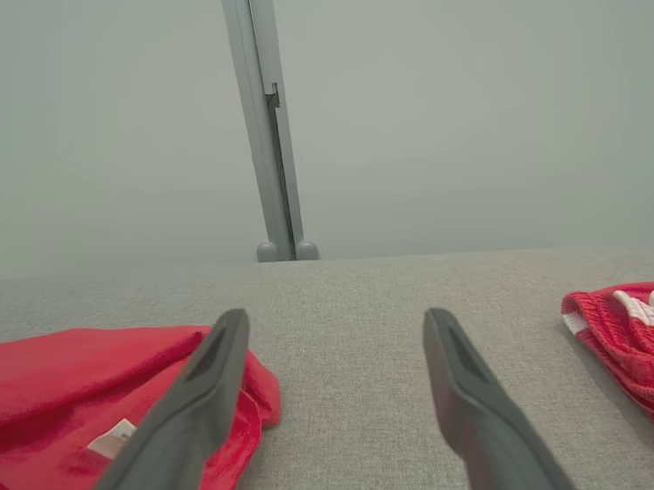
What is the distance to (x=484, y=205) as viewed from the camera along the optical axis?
2.408 ft

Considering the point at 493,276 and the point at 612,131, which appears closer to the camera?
the point at 493,276

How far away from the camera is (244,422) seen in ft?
0.735

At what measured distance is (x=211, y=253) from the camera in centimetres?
82.0

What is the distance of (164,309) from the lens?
38.4cm

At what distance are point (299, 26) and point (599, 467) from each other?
0.627 m

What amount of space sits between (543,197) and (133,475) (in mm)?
770

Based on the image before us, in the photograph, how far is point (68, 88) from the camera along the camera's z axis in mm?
699

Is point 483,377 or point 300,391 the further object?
point 300,391

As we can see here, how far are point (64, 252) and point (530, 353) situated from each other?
2.792 ft

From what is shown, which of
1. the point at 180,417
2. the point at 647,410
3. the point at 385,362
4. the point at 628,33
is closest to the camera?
the point at 180,417

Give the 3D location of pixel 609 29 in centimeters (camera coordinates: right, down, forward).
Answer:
(38.6, -29.5, 60.5)

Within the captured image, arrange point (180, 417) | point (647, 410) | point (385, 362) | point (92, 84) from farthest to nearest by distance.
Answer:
point (92, 84) > point (385, 362) > point (647, 410) > point (180, 417)

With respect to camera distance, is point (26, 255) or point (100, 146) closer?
point (100, 146)

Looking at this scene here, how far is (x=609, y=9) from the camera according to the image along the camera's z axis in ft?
1.948

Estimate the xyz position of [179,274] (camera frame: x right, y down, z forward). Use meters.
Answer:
(-0.157, 0.031, 0.456)

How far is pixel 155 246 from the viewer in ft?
2.688

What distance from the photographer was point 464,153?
2.287 feet

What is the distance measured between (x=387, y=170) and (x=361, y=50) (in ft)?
0.594

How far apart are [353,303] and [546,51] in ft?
1.645

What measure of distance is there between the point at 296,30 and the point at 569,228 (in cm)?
54.4

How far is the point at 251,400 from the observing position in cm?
22.6

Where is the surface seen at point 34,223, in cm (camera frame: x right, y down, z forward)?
(-54.8, -4.1, 81.0)
